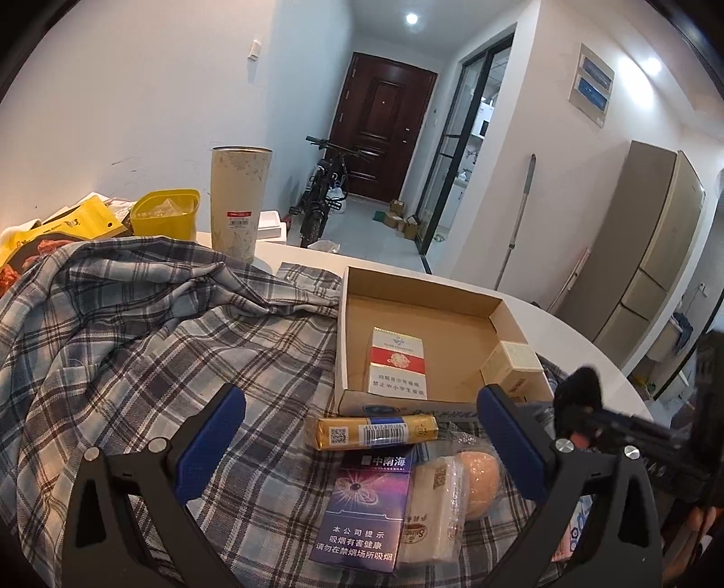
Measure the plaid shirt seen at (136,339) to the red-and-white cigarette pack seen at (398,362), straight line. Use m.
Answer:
approx. 0.267 m
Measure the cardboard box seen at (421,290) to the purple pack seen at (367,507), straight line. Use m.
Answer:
approx. 0.280 m
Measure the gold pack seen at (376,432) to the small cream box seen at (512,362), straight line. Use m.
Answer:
approx. 0.176 m
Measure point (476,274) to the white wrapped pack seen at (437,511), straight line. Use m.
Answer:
approx. 1.594 m
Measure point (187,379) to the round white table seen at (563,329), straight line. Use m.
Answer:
approx. 0.676 m
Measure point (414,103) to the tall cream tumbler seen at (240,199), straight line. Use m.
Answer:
approx. 3.965 m
